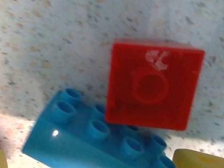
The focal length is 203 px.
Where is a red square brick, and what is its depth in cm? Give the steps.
Position in the image: (154, 84)
Edges: (109, 79), (196, 89)
Span in pixels = sqrt((196 - 109)**2 + (89 - 79)**2) = 88 px
True span ~ 3.2 cm
Depth = focal length * true span / span in pixels = 203 * 3.2 / 88 = 7.4 cm
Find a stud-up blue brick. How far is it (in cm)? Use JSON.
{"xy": [100, 154], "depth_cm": 7.8}
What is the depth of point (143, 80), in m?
0.076
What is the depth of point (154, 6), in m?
0.087
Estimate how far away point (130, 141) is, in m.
0.085
